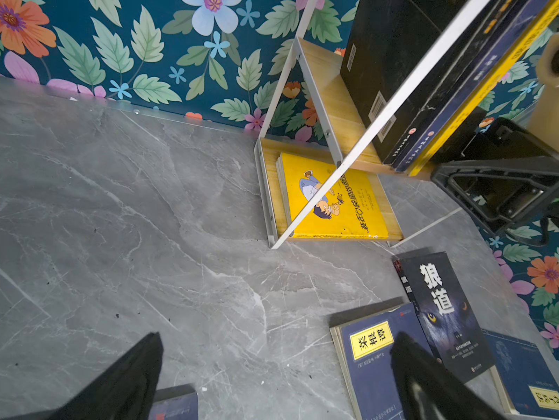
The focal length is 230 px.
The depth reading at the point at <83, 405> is 6.0 centimeters.
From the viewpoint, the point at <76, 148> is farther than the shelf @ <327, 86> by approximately 5.5 centimeters.
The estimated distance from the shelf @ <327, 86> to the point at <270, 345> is 31.6 centimeters.
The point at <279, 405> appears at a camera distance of 28.3 centimeters.
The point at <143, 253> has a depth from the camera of 30.4 centimeters.
